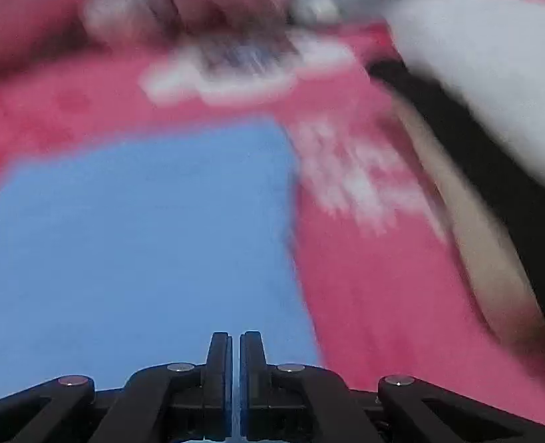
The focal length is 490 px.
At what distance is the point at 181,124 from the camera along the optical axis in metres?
0.452

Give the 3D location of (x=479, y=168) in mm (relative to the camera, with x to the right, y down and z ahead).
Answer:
(94, -24, 209)

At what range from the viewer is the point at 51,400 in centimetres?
7.5

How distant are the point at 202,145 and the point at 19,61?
0.570m

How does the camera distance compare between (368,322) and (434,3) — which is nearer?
(368,322)

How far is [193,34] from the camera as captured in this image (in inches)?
26.14

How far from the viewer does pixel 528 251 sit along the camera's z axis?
0.559 ft

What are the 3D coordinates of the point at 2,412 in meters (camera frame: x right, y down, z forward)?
(-0.045, 0.032, 0.070)

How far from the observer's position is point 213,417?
0.279 feet

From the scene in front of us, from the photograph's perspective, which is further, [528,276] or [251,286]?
[251,286]

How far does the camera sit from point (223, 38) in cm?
63.7

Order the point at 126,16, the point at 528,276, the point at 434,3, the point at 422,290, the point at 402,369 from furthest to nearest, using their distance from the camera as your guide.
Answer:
the point at 126,16 > the point at 434,3 > the point at 422,290 > the point at 402,369 > the point at 528,276

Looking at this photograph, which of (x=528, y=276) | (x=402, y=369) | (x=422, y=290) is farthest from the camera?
(x=422, y=290)

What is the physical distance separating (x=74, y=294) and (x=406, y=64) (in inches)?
9.47

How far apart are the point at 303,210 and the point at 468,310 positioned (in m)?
0.122

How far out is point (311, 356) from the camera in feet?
0.611

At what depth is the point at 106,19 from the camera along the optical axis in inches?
25.43

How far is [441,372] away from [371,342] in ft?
0.113

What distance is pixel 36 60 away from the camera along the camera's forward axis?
0.736 metres

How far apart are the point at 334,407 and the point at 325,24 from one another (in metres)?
0.576

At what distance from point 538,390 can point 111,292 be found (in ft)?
0.670

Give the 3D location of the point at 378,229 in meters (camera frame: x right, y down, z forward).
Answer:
(0.059, 0.004, 0.274)

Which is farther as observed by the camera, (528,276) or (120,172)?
(120,172)
